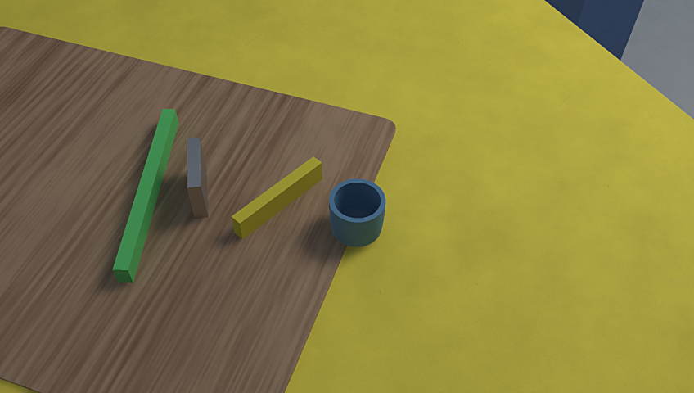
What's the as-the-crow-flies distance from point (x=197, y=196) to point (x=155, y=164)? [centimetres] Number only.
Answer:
5.9
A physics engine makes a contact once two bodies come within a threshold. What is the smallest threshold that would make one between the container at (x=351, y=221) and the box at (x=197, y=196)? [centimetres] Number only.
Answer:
9.3
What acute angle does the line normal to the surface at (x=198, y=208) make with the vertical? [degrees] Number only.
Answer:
90
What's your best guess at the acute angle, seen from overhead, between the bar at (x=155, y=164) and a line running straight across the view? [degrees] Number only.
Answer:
88
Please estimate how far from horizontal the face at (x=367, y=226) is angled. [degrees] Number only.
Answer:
90
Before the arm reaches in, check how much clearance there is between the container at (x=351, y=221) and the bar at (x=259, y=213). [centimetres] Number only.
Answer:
3.2
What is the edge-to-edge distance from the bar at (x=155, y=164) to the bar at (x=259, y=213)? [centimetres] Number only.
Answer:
6.5
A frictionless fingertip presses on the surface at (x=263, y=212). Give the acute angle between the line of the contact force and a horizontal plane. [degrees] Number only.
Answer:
1
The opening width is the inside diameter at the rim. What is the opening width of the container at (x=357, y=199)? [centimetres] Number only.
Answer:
3.4
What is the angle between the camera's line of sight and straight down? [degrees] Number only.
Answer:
40
